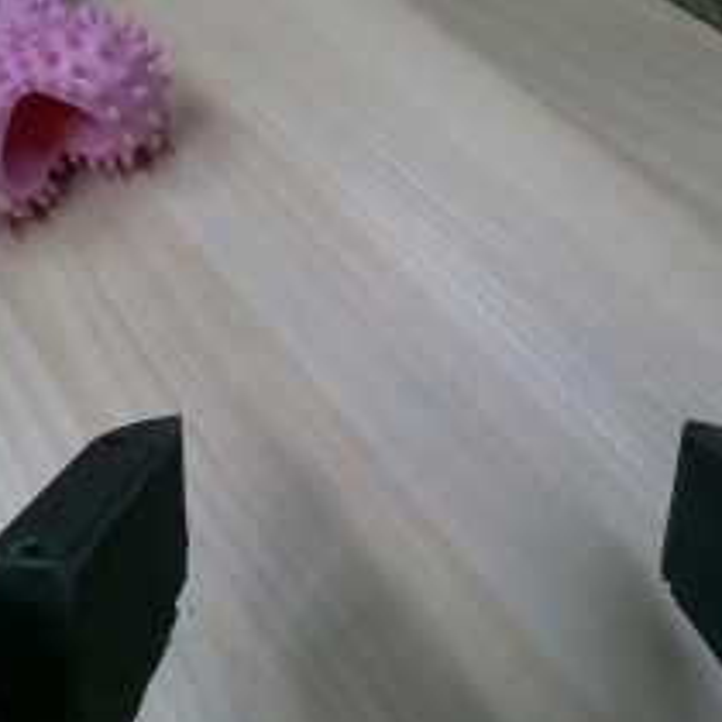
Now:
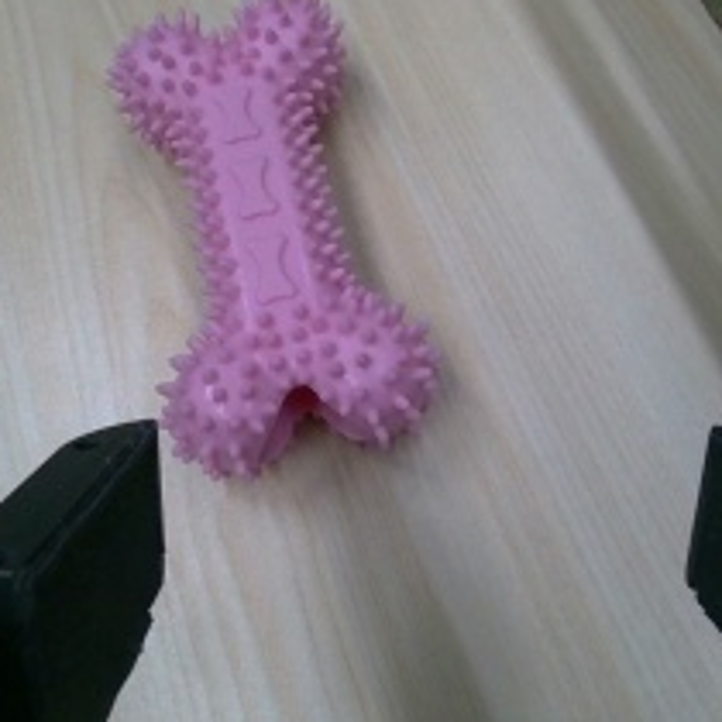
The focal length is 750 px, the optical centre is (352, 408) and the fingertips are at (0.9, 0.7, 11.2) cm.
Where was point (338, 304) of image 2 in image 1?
[51, 21]
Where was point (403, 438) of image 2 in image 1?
[160, 157]
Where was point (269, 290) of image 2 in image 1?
out of view
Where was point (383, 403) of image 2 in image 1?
[123, 100]
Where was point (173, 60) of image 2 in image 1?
out of view
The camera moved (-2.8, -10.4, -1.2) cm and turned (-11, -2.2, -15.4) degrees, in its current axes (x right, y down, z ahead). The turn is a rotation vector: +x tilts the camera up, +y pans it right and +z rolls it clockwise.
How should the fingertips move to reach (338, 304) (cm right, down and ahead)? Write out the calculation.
Match in image 1: (51, 21)
Lens distortion: small
Corrected for the turn = (51, 21) rotated by (11, 2.2, 15.4) degrees = (192, -251)
Shift in y = -251 - 304 = -555 px
Pixels from centre = -251 - 408 = -659 px
Depth = (focal length * move down - pixels from centre * move ahead) / shift = (750 * (-10.4) - (-659) * (-1.2)) / (-555) = (-7800 - 790.8) / (-555) = -8590.8 / (-555) = 15.5 cm
Right of the camera = (x - centre x) * depth / focal length = (338 - 352) * 15.5 / 750 = -0.3 cm
Down from the camera = (y - centre y) * depth / focal length = (304 - 408) * 15.5 / 750 = -2.1 cm
From the fingertips = (right, down, depth) - fingertips = (-0.3, -2.1, 15.5) - (0.9, 0.7, 11.2) = (-1.2, -2.8, 4.3) cm
Between the fingers? no
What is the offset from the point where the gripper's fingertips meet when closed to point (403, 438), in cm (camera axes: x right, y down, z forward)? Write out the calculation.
Match in image 1: (160, 157)
Lens distortion: small
Corrected for the turn = (160, 157) rotated by (11, 2.2, 15.4) degrees = (273, -56)
Shift in y = -56 - 438 = -494 px
Pixels from centre = -56 - 408 = -464 px
Depth = (focal length * move down - pixels from centre * move ahead) / shift = (750 * (-10.4) - (-464) * (-1.2)) / (-494) = (-7800 - 556.8) / (-494) = -8356.8 / (-494) = 16.9 cm
Right of the camera = (x - centre x) * depth / focal length = (403 - 352) * 16.9 / 750 = 1.1 cm
Down from the camera = (y - centre y) * depth / focal length = (438 - 408) * 16.9 / 750 = 0.7 cm
From the fingertips = (right, down, depth) - fingertips = (1.1, 0.7, 16.9) - (0.9, 0.7, 11.2) = (0.2, 0.0, 5.7) cm
Between the fingers? no
